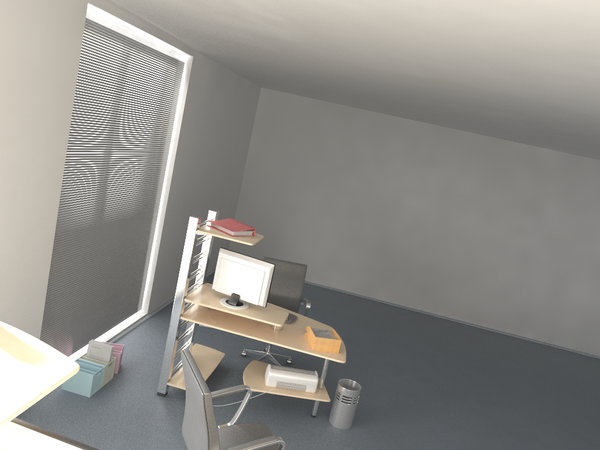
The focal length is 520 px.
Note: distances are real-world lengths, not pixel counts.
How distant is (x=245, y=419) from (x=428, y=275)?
4922 millimetres

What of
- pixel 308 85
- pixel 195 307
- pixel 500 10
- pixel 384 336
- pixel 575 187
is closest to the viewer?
pixel 500 10

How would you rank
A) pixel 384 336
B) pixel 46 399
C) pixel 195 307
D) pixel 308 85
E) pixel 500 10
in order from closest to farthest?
pixel 500 10 < pixel 46 399 < pixel 195 307 < pixel 308 85 < pixel 384 336

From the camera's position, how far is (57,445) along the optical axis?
1600mm

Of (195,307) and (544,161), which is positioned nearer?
(195,307)

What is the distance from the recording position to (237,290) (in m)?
4.35

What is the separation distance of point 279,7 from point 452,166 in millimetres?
6032

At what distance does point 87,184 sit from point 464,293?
627 cm

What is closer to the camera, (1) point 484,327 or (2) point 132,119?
(2) point 132,119

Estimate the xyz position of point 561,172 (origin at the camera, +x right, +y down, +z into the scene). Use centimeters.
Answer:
(399, -80, 795)

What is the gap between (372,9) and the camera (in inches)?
91.8

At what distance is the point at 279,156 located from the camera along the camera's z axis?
8574 mm

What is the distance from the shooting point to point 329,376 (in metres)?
5.47

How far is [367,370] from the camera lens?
582 centimetres

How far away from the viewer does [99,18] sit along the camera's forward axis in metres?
3.89

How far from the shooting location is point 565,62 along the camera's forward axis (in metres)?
2.52

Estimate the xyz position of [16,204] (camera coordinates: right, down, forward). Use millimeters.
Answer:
(-1781, -130, 3260)

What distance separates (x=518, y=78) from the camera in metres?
3.14

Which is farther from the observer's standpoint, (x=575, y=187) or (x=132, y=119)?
(x=575, y=187)

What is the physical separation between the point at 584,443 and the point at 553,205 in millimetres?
3896

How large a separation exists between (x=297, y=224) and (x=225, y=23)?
5.38 metres

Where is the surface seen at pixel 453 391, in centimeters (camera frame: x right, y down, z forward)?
(170, 185, 578)

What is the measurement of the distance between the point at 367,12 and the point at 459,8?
495mm
